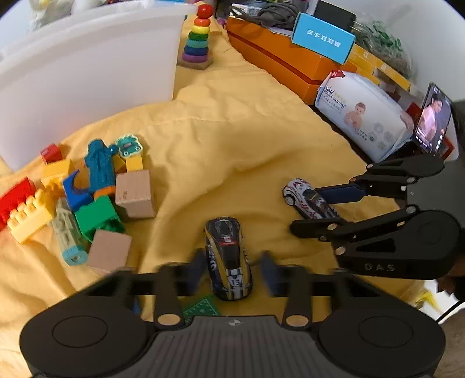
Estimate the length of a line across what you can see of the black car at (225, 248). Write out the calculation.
Real size ≈ 5.9 cm
Endpoints: (219, 217), (235, 300)
Size in the image = √((235 − 219)² + (300 − 217)²) = 85 px
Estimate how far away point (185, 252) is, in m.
0.154
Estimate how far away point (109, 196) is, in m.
0.147
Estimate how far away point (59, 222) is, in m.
0.131
